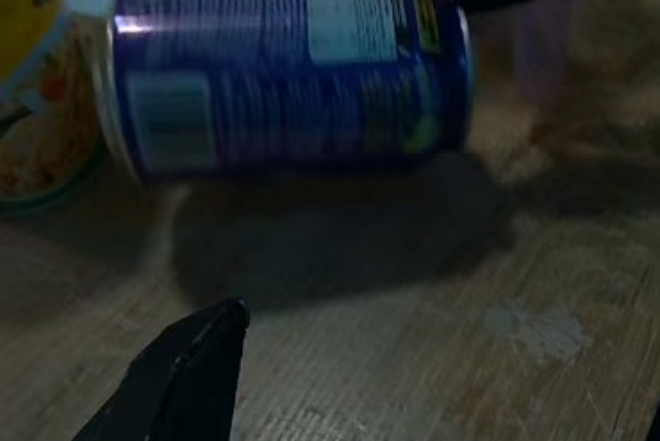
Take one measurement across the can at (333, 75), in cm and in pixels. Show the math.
Physical size: about 11.7 cm
Opposite edges: (99, 87), (471, 68)
Size in the image = sqrt((471 - 99)^2 + (87 - 68)^2) = 372 px
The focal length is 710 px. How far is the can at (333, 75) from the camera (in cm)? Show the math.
Distance from the camera = focal length * physical size / size in the image = 710 * 11.7 / 372 = 22.3 cm
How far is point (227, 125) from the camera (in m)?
0.22
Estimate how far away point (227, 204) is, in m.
0.28
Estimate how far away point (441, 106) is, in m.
0.23
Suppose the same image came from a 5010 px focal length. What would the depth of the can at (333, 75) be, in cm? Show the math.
Distance from the camera = focal length * physical size / size in the image = 5010 * 11.7 / 372 = 157.6 cm
